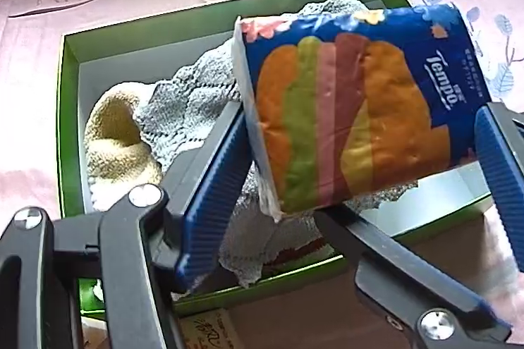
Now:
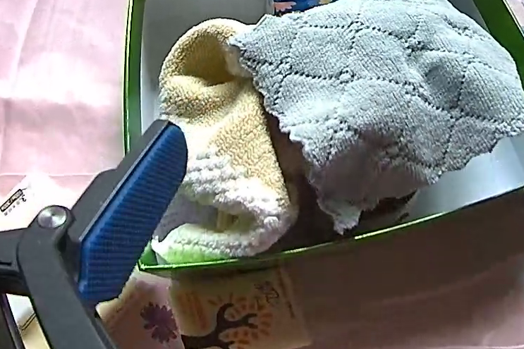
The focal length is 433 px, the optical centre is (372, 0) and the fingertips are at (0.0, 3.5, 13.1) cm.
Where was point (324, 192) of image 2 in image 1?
[222, 251]
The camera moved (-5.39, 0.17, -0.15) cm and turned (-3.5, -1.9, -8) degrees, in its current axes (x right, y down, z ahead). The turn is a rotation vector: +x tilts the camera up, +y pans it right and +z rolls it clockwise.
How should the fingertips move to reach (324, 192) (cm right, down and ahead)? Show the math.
In image 1: (222, 251)
Lens distortion: too large to triangulate
Depth ≈ 18.2 cm
Right of the camera ≈ -2.2 cm
Down from the camera ≈ 8.7 cm
From the fingertips = (right, down, depth) - fingertips = (-2.2, 8.7, 18.2) - (0.0, 3.5, 13.1) = (-2.2, 5.2, 5.1) cm
Would the fingertips close on that exact spot? no
